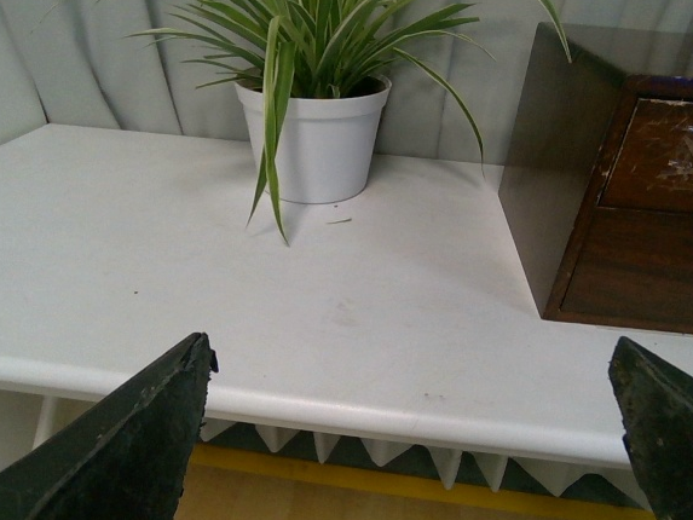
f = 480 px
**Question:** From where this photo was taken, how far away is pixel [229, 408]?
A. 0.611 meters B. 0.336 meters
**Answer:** B

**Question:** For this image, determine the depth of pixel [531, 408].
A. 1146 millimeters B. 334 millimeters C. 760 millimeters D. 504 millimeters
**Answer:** B

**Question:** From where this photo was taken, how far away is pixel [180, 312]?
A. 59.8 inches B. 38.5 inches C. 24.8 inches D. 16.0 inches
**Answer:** D

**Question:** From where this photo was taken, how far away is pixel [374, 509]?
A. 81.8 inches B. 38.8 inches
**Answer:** B

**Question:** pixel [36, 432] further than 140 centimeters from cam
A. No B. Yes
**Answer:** A

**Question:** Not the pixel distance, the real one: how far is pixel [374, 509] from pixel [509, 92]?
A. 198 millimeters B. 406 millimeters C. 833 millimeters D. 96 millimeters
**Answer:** C

